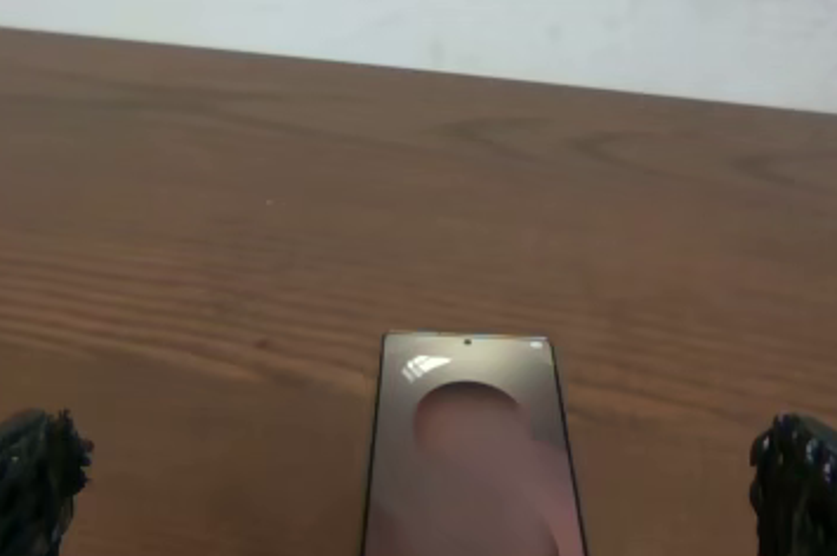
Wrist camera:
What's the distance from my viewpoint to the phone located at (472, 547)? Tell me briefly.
The phone lies at roughly 261 millimeters from the camera.

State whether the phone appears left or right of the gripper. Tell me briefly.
The phone is positioned to the gripper's right.

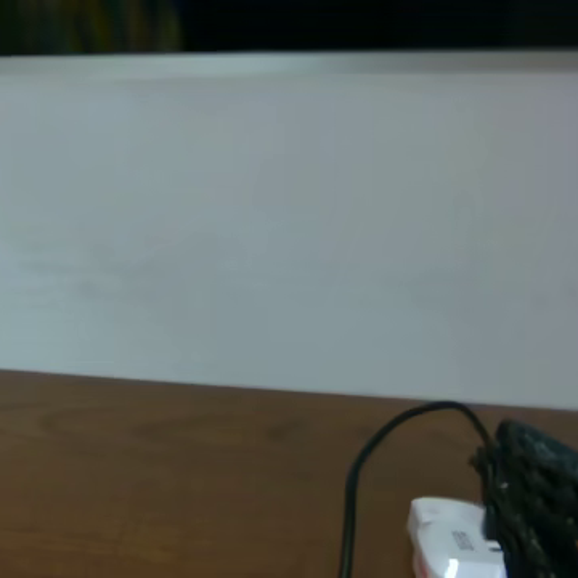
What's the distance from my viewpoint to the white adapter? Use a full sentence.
The white adapter lies at roughly 314 millimeters from the camera.

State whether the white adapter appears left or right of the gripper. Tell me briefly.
The white adapter is positioned to the gripper's right.

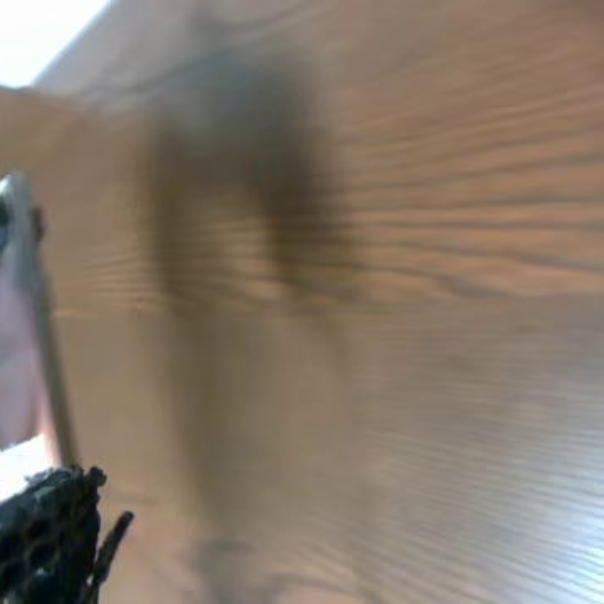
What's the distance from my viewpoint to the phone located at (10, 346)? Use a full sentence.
The phone located at (10, 346) lies at roughly 251 millimeters from the camera.

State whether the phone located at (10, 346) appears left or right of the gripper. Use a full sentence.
The phone located at (10, 346) is positioned to the gripper's left.

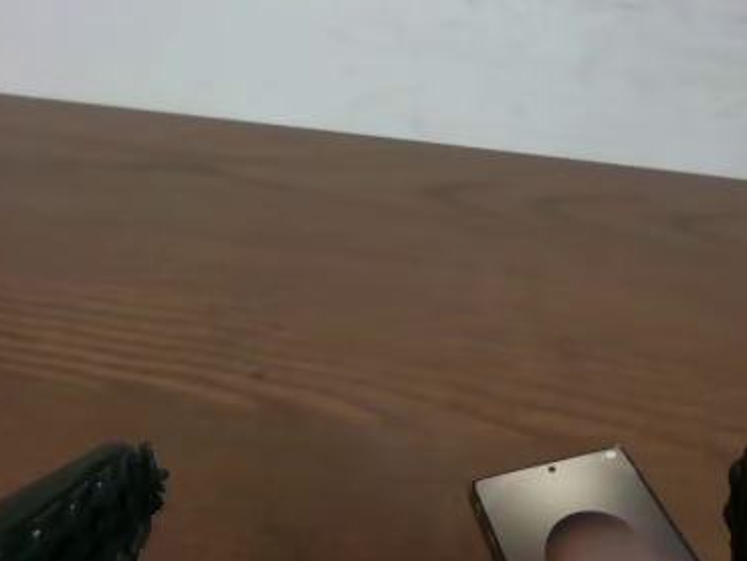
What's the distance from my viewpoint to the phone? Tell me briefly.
The phone lies at roughly 256 millimeters from the camera.

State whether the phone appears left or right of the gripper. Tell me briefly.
The phone is positioned to the gripper's right.

